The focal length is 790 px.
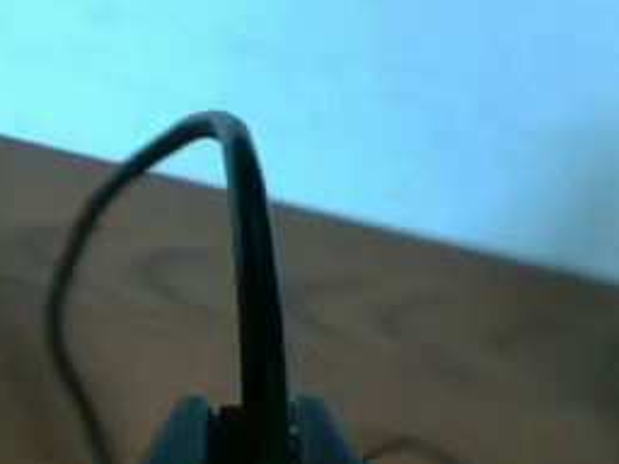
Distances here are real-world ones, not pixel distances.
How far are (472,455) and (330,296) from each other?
160mm

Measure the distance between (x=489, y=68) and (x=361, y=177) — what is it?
14.4 centimetres

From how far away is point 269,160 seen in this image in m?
0.659

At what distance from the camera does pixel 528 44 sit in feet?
1.966

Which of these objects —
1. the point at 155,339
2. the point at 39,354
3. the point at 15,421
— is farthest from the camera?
the point at 155,339

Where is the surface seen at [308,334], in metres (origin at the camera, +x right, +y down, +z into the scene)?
(-0.002, 0.078, 0.620)

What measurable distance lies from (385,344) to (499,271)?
0.177m

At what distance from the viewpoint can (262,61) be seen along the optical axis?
58.4 cm

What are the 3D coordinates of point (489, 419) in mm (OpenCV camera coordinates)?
(140, 145, 643)

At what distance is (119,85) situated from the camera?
0.588 metres

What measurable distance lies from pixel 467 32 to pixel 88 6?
279mm

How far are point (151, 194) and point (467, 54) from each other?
275 mm

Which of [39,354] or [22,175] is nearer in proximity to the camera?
[39,354]

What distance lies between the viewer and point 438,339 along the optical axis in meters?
0.676

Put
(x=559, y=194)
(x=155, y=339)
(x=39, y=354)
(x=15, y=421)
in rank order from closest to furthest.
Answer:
1. (x=15, y=421)
2. (x=39, y=354)
3. (x=155, y=339)
4. (x=559, y=194)

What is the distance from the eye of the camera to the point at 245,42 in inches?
22.42

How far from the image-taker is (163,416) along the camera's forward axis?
1.718 ft

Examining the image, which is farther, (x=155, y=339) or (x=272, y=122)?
(x=272, y=122)

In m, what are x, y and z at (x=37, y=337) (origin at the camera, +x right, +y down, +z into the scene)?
(-0.181, 0.070, 0.518)

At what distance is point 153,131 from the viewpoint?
62.4 cm

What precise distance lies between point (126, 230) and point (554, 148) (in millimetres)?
366

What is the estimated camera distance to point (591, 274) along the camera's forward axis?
0.819m

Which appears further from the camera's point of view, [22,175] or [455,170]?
[455,170]
